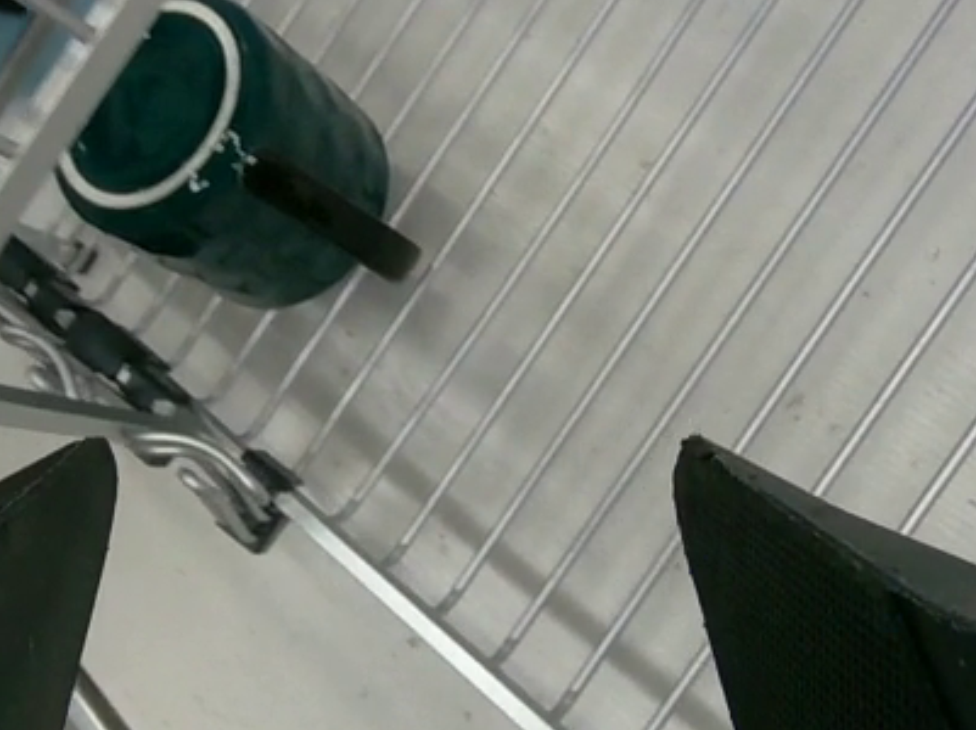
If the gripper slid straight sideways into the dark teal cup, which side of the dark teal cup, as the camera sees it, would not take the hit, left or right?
Left.
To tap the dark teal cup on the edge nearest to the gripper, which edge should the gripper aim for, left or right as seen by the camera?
Right.
